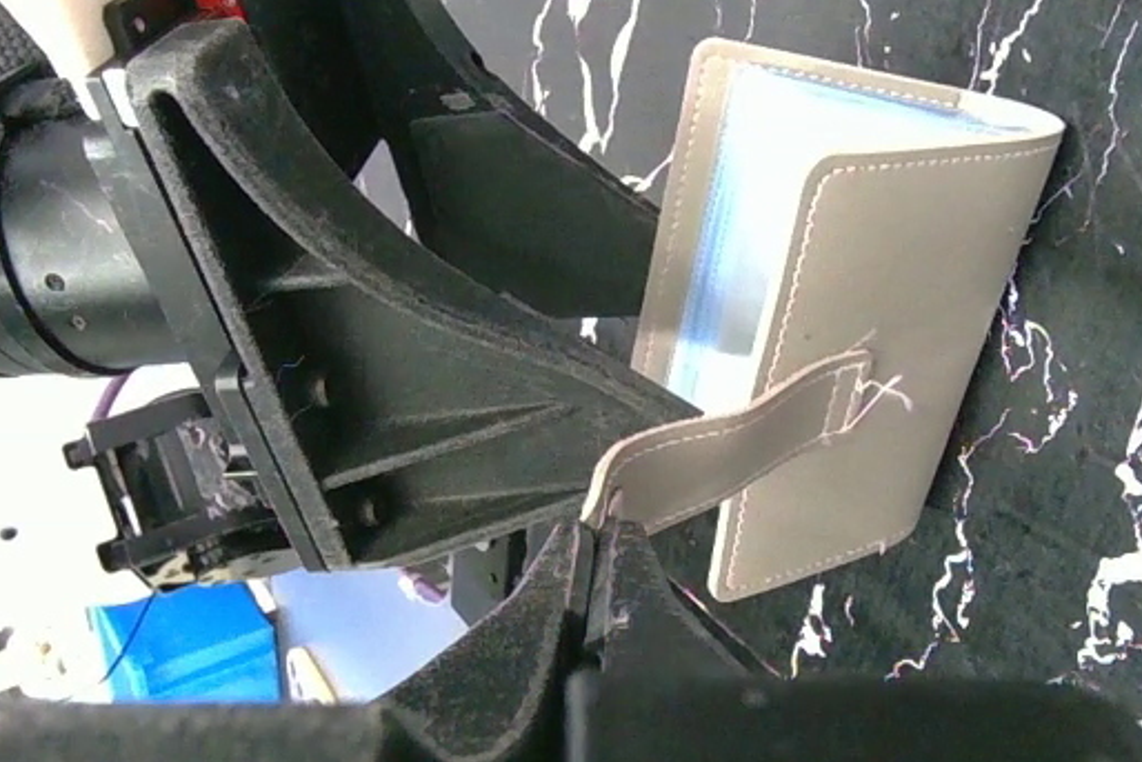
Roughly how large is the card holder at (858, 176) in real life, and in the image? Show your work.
Real size: about 12.3 cm
Opposite edges: (759, 592), (882, 73)
Size in pixels = sqrt((882 - 759)^2 + (592 - 73)^2) = 533 px
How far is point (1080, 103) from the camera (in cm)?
20.0
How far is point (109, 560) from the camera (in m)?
0.383
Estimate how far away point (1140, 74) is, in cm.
19.0
